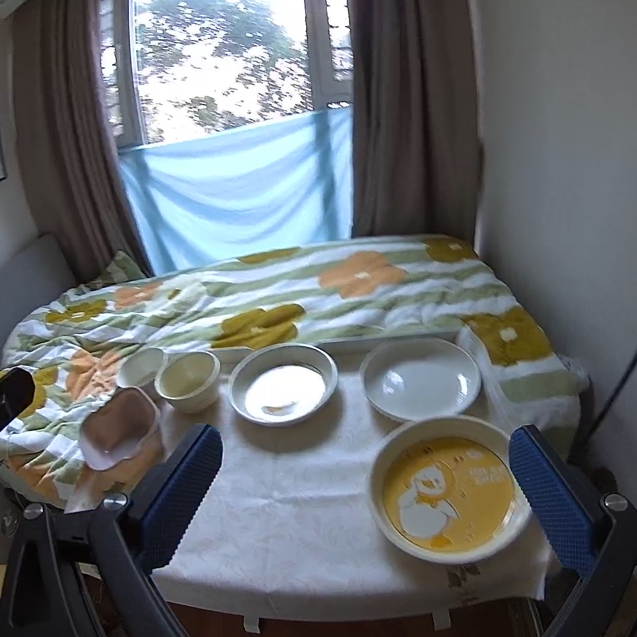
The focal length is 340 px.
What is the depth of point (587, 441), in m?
0.637
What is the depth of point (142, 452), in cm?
37.5
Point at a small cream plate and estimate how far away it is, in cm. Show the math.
Pixel: (283, 382)
Edge pixels: (231, 403), (336, 365)
Apparent size = sqrt((336 - 231)^2 + (403 - 365)^2) = 112 px
Real size ≈ 17.8 cm
Depth = focal length * real size / apparent size = 340 * 17.8 / 112 = 54.0 cm
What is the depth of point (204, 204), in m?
1.444
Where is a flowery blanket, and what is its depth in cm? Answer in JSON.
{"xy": [397, 284], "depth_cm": 110.7}
